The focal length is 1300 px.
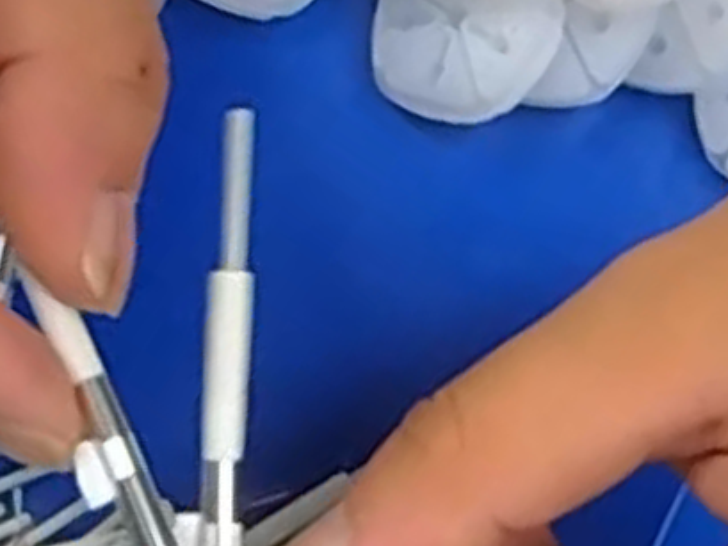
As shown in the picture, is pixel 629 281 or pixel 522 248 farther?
pixel 522 248

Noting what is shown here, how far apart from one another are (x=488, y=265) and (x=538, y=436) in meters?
0.11

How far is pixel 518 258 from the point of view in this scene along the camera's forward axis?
0.862 ft

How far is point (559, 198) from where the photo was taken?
0.26m

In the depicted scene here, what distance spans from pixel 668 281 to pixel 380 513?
45mm

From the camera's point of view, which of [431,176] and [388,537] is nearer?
[388,537]

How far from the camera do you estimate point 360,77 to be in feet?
0.85

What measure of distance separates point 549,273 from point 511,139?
2.8 centimetres

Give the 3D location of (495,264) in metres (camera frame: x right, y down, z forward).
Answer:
(0.027, -0.002, 0.263)

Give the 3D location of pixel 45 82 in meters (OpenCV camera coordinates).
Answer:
(-0.038, -0.023, 0.154)

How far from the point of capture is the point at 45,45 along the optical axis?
0.15m

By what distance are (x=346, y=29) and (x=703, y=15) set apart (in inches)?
2.73

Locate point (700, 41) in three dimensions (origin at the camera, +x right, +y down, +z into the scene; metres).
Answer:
(0.063, -0.044, 0.244)

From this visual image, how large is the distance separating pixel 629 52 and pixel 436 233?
0.05 metres

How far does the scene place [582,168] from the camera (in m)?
0.26

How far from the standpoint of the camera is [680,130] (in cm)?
25.8

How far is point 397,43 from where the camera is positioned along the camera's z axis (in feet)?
0.83

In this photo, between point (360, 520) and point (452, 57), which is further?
point (452, 57)

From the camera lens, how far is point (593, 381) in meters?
0.15

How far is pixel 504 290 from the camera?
0.26 m

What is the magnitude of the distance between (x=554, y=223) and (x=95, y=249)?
5.04 inches
